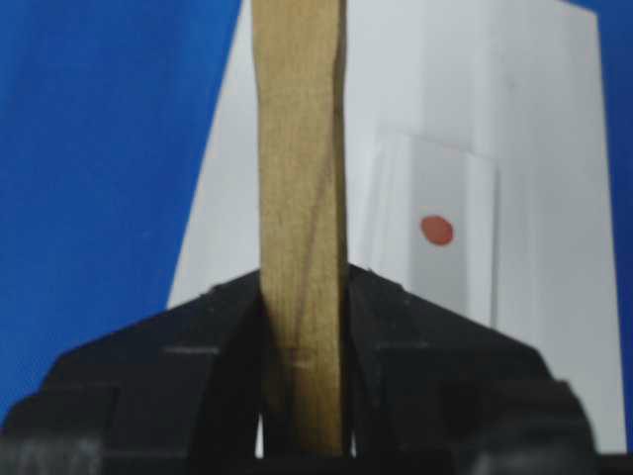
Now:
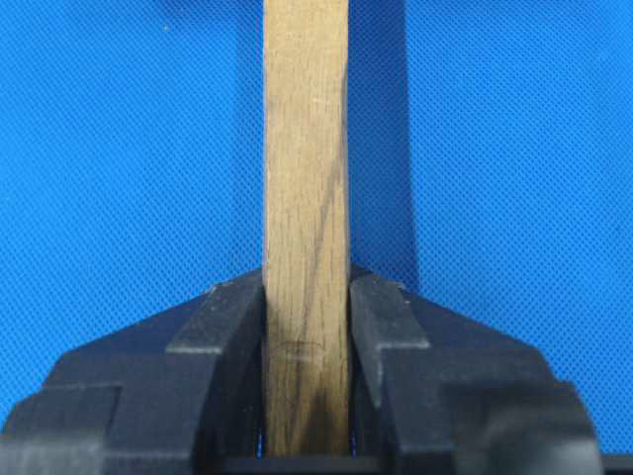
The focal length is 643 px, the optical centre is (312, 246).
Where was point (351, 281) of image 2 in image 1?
on the gripper
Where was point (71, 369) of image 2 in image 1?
on the gripper
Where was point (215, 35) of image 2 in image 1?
out of view
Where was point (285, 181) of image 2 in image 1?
moved
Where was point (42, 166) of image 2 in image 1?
out of view
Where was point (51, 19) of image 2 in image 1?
out of view
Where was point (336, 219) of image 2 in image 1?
moved
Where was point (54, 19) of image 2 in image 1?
out of view
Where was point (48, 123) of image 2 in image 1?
out of view
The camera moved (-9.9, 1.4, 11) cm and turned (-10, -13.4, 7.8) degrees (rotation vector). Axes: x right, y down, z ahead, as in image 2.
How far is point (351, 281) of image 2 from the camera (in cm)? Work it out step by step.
Same point in image 1: it moves with the camera, so can't triangulate
Depth: about 13.6 cm
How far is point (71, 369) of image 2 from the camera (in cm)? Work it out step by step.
Same point in image 1: it moves with the camera, so can't triangulate
Depth: about 8.4 cm
